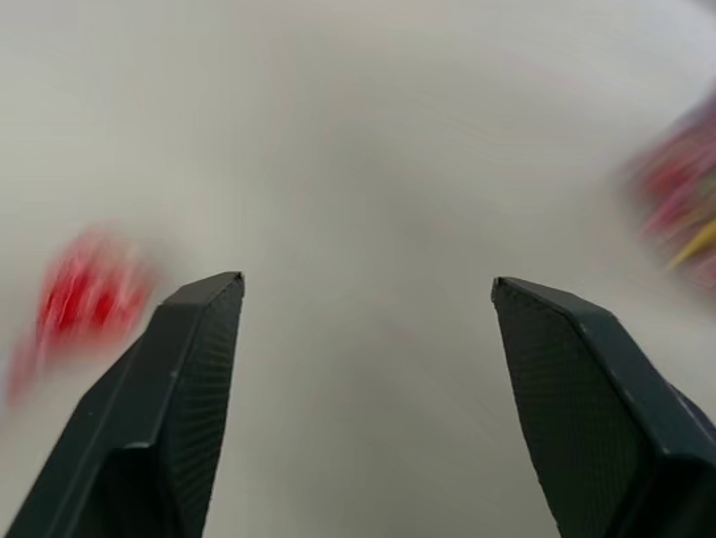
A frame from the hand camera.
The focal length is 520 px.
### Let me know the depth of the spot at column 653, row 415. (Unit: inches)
2.5 in

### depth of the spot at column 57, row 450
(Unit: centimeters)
5.9 cm

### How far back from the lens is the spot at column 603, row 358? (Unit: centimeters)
6.8 cm

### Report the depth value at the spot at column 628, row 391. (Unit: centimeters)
6.5 cm

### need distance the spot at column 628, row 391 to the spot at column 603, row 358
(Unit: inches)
0.2 in

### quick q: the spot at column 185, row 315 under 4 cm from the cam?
no

